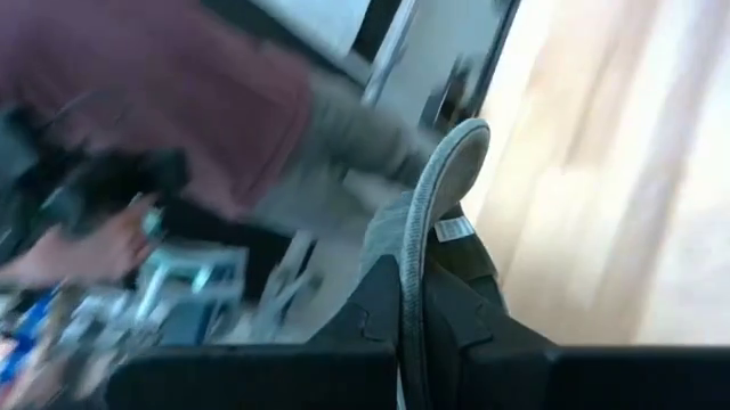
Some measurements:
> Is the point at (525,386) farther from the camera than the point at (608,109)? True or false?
false
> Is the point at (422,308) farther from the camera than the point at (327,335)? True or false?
true
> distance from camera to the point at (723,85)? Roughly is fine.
232 millimetres
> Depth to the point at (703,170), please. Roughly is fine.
224 millimetres
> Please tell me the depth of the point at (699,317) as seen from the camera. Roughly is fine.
202 millimetres
